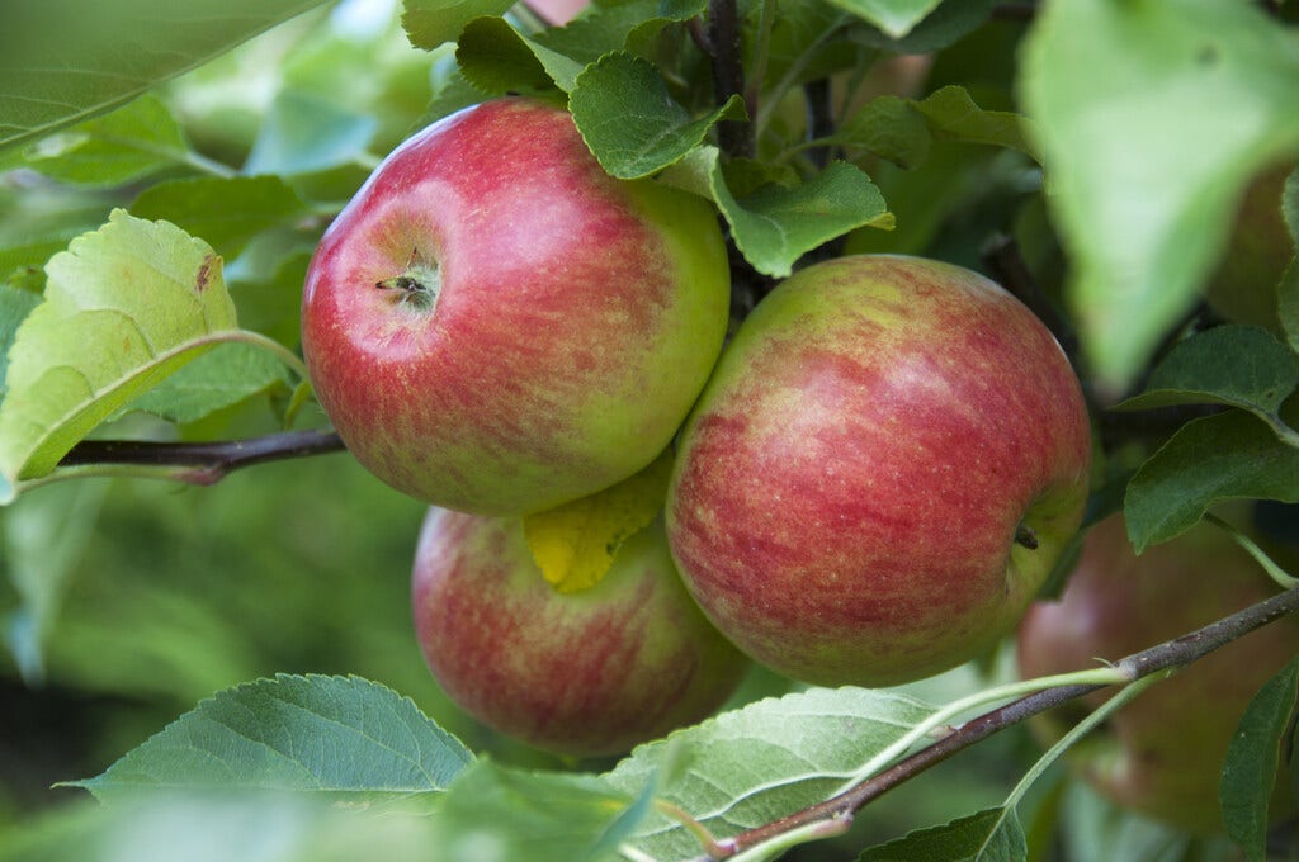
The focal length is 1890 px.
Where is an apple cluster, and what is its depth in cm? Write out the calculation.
Location: (628, 364)
Edge pixels: (303, 306), (1049, 564)
Span in pixels = √((1049 − 303)² + (564 − 306)²) = 789 px
Actual span ≈ 14.3 cm
Distance from the camera = focal length × actual span ÷ span in pixels = 1890 × 14.3 ÷ 789 = 34.3 cm
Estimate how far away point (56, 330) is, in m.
0.33
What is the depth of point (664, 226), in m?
0.34
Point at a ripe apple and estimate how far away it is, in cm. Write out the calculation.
Location: (513, 313)
Edge pixels: (307, 356), (727, 270)
Span in pixels = √((727 − 307)² + (356 − 270)²) = 429 px
Actual span ≈ 7.6 cm
Distance from the camera = focal length × actual span ÷ span in pixels = 1890 × 7.6 ÷ 429 = 33.5 cm
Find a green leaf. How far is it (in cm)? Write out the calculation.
Location: (294, 744)
Edge pixels: (72, 784), (450, 737)
Span in pixels = √((450 − 72)² + (784 − 737)²) = 381 px
Actual span ≈ 6.9 cm
Distance from the camera = focal length × actual span ÷ span in pixels = 1890 × 6.9 ÷ 381 = 34.2 cm
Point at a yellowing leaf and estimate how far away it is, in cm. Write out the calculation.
Location: (595, 527)
Edge pixels: (541, 568), (670, 472)
Span in pixels = √((670 − 541)² + (568 − 472)²) = 161 px
Actual span ≈ 3.2 cm
Distance from the camera = focal length × actual span ÷ span in pixels = 1890 × 3.2 ÷ 161 = 37.6 cm
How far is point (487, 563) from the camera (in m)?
0.40
